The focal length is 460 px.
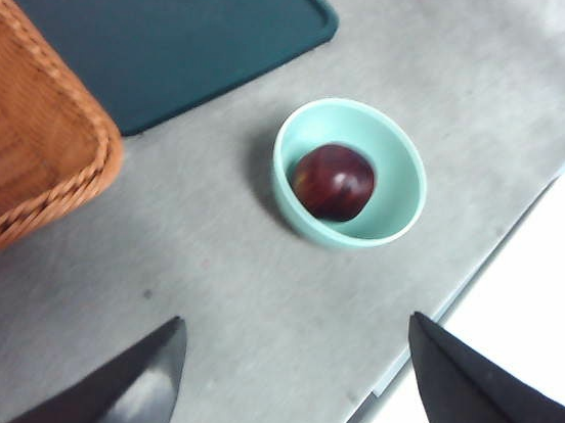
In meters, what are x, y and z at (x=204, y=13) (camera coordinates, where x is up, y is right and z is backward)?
(0.177, -0.069, -0.421)

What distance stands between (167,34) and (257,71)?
0.263 feet

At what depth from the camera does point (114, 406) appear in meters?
0.084

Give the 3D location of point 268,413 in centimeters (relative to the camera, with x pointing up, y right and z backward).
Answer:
(-13.3, -0.9, -30.6)

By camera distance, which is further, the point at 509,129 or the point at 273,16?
the point at 509,129

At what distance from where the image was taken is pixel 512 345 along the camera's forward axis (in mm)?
386

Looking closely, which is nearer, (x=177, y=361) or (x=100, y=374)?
(x=100, y=374)

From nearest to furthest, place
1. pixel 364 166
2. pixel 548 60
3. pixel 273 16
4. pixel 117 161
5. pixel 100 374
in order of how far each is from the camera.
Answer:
pixel 100 374
pixel 117 161
pixel 364 166
pixel 273 16
pixel 548 60

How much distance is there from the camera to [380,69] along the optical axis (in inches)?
18.54

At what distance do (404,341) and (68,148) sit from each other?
0.903 feet

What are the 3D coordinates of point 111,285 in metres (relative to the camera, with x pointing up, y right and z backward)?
(-0.048, -0.111, -0.307)

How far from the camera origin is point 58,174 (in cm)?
30.9

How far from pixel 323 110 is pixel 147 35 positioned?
160mm

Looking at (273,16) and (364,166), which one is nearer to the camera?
(364,166)

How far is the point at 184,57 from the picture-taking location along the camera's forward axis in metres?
0.394

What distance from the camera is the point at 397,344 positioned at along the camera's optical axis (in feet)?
1.164

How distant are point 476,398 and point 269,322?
25.6 cm

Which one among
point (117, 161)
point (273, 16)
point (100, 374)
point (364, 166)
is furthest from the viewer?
point (273, 16)

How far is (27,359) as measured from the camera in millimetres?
276

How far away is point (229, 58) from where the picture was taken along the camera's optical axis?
1.342ft

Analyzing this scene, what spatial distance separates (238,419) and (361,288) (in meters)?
0.134

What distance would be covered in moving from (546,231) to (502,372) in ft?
1.402

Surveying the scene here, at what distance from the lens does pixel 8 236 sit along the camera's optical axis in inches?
9.65
